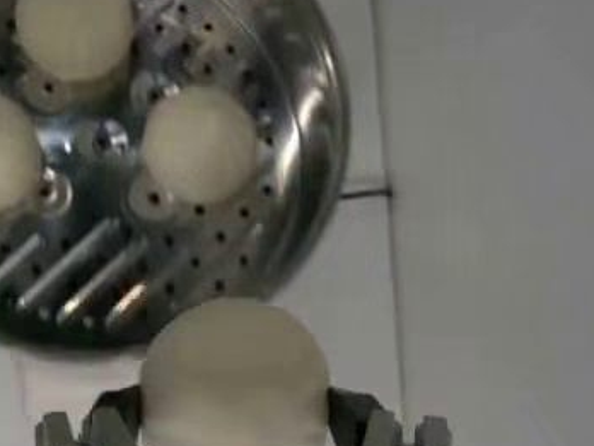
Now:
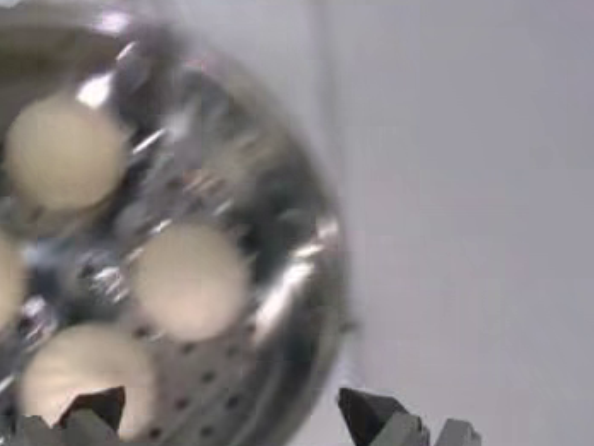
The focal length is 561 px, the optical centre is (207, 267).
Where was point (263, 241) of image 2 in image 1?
[274, 100]
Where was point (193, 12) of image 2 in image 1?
out of view
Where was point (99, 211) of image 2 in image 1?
[112, 80]
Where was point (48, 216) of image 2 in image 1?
[62, 87]
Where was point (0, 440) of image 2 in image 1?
[32, 290]
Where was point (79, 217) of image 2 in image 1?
[91, 88]
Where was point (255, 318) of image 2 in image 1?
[267, 178]
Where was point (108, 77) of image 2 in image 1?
out of view
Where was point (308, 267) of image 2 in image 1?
[314, 122]
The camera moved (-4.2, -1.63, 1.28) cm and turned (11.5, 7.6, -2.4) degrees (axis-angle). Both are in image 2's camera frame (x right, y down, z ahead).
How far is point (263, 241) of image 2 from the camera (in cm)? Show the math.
Match in image 1: (274, 100)
Lens distortion: small
Without the rotation = (274, 100) rotated by (-11.5, -7.6, 2.4) degrees = (202, 219)
Shift in x = 202 - 263 = -61 px
Pixels from centre = 202 - 207 = -5 px
Depth = (focal length * move right - pixels from centre * move ahead) / shift = (561 * (-4.2) - (-5) * 1.28) / (-61) = (-2356.2 - (-6.4)) / (-61) = -2349.8 / (-61) = 38.5 cm
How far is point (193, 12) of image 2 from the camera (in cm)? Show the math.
Match in image 1: out of view, so can't triangulate
Estimated depth ≈ 67.9 cm
